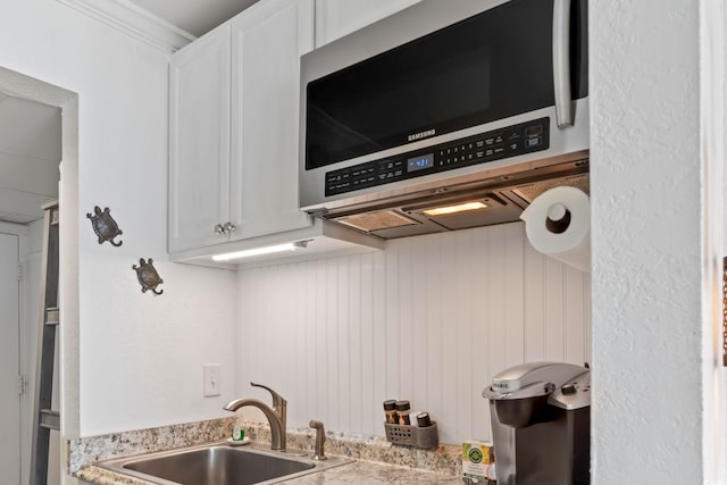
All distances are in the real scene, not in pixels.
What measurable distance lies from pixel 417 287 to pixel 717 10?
1118 millimetres

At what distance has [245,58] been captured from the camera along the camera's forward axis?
6.54ft

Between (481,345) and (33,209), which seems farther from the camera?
(33,209)

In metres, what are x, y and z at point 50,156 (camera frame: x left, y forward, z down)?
(1.55, 2.94, -0.43)

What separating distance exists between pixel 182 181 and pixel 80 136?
37cm

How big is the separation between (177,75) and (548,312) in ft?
5.27

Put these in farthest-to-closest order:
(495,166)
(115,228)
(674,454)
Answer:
1. (115,228)
2. (495,166)
3. (674,454)

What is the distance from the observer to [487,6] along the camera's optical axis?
1312mm

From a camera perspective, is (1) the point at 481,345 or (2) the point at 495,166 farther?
(1) the point at 481,345

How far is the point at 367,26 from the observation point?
1564mm

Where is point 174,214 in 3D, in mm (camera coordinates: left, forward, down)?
(706, 2211, -106)

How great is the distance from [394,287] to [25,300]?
3.17 m

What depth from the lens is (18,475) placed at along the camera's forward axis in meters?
3.90

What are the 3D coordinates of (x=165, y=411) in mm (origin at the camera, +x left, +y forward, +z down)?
(727, 2174, 621)

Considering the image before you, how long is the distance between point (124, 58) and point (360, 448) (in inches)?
63.6

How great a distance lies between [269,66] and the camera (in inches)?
75.1

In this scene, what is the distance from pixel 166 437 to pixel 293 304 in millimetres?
661

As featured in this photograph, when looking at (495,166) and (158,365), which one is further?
(158,365)

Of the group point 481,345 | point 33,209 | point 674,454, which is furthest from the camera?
point 33,209

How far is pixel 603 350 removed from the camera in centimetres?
88

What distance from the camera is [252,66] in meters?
1.97

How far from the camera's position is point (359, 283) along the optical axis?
2.06 meters

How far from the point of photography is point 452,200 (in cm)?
149
